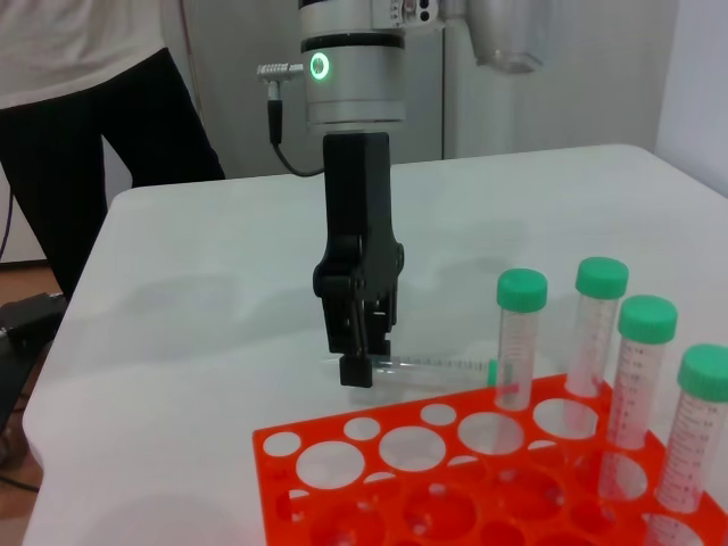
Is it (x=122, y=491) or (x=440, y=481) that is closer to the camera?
(x=440, y=481)

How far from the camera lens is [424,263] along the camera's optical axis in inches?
23.51

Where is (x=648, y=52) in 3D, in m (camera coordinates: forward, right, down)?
(1.002, 0.400, -0.319)

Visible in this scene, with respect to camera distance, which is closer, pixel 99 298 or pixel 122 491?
pixel 122 491

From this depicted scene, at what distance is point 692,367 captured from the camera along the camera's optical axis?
0.246 metres

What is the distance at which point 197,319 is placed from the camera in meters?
0.519

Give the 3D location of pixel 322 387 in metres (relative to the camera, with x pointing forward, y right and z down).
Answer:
(0.445, -0.032, 0.073)

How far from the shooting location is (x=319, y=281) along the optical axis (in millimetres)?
381

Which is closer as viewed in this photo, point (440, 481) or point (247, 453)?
point (440, 481)

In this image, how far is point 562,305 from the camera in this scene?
1.758ft

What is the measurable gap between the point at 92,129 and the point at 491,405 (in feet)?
3.458

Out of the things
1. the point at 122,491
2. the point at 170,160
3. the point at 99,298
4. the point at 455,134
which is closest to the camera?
the point at 122,491

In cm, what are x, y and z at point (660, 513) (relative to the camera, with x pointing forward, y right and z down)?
(27.8, 11.5, 9.5)

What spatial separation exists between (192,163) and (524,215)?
0.821 m

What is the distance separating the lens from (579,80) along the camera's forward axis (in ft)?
3.966

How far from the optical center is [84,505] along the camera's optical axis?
1.183 ft

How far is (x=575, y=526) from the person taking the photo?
27.7 cm

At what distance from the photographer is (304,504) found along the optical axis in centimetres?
29.4

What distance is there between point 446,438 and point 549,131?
1.136 metres

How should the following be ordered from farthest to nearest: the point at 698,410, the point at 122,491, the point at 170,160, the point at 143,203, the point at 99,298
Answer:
the point at 170,160, the point at 143,203, the point at 99,298, the point at 122,491, the point at 698,410

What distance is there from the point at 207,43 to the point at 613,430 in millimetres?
1835

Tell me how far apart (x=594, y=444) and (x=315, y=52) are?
23.6cm

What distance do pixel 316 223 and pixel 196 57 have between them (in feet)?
4.698
